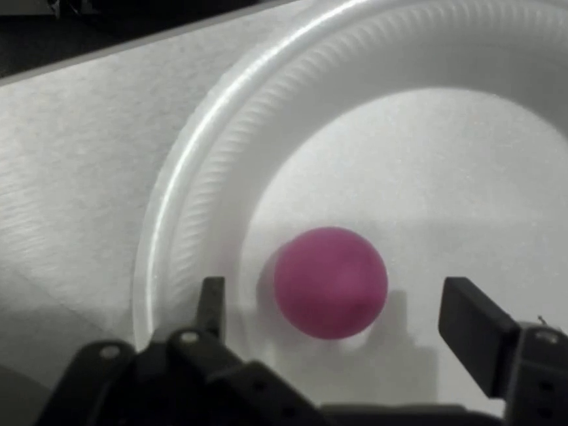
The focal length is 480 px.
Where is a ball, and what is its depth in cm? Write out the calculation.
Position in the image: (330, 282)
Opposite edges: (301, 331), (351, 231)
Span in pixels = sqrt((351 - 301)**2 + (331 - 231)**2) = 112 px
Actual span ~ 4.2 cm
Distance = focal length * actual span / span in pixels = 480 * 4.2 / 112 = 18.0 cm
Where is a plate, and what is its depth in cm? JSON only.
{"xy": [441, 144], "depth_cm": 18.8}
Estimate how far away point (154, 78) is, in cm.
18.0
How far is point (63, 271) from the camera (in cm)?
19.0
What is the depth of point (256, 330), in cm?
19.8
